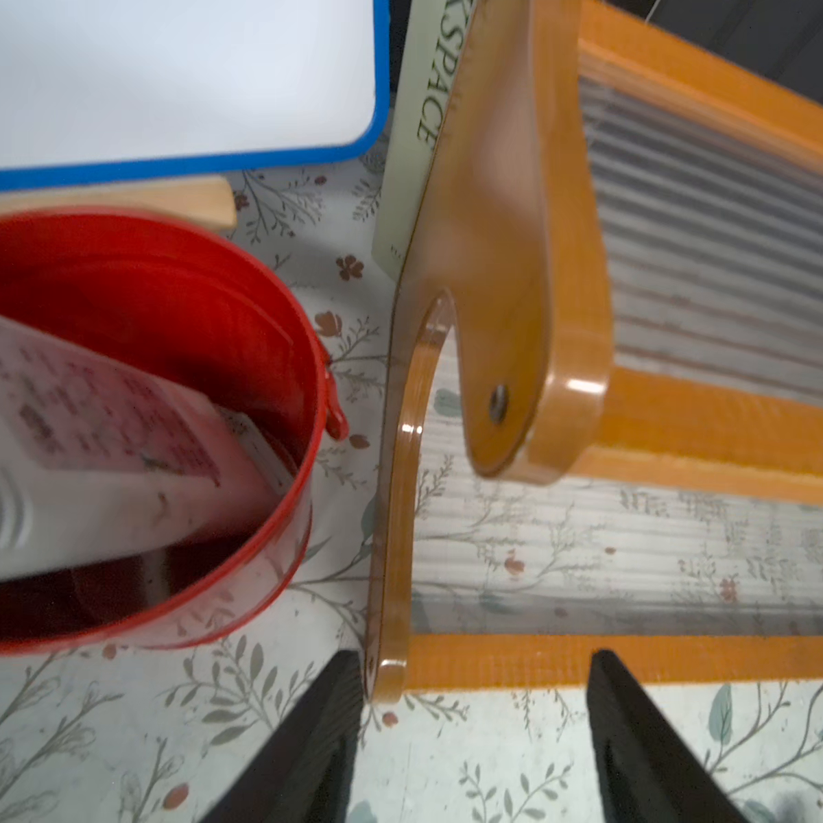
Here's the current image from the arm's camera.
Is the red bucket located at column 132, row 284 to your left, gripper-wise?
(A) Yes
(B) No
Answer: A
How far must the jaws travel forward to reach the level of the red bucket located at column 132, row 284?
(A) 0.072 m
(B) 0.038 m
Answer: A
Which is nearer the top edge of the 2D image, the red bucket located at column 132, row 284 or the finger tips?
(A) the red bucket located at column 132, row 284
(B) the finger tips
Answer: A
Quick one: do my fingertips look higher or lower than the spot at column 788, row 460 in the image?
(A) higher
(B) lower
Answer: B
